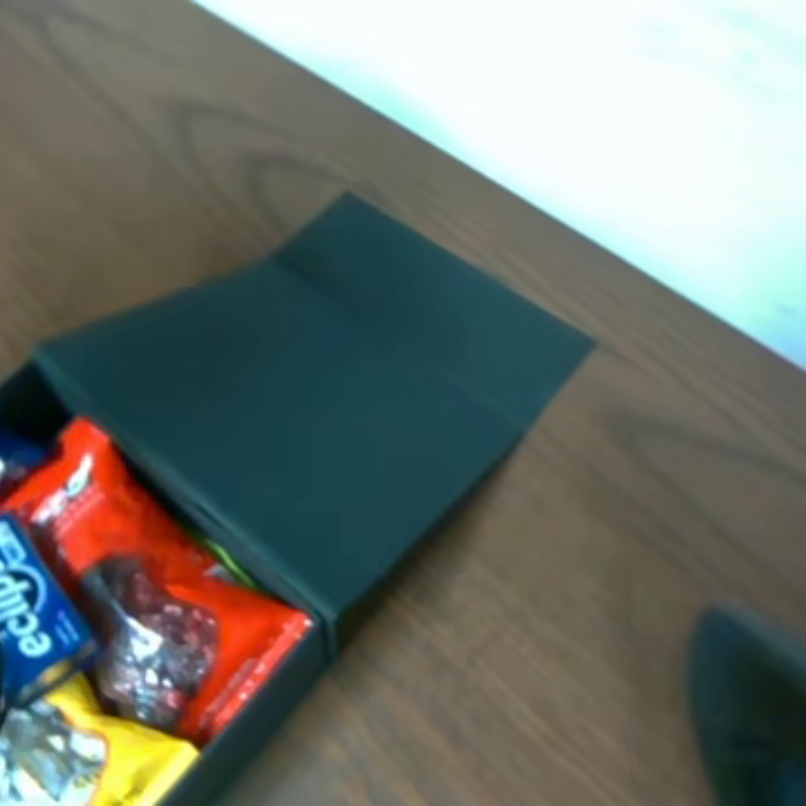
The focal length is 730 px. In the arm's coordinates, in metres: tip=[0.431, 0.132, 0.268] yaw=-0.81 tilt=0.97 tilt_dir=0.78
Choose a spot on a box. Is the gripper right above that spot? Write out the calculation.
Box: at (312, 395)
Going straight down, the gripper lands at: (352, 789)
Offset right in the image: about -0.022 m
Offset up in the image: about 0.186 m
Image right, in the arm's axes = (cos(yaw), sin(yaw)) = (cos(-0.81), sin(-0.81)) = (0.689, -0.724)
Image up, in the arm's axes = (-sin(yaw), cos(yaw)) = (0.724, 0.689)
Move = offset right * image right + offset up * image up = -0.022 * (0.689, -0.724) + 0.186 * (0.724, 0.689) = (0.120, 0.144) m
Goal = tip + move = (0.431, 0.132) + (0.120, 0.144) = (0.551, 0.276) m
Distance to move = sqrt(0.120^2 + 0.144^2) = 0.187 m
Lined up (within 0.02 m)? 0.187 >= 0.02, so no
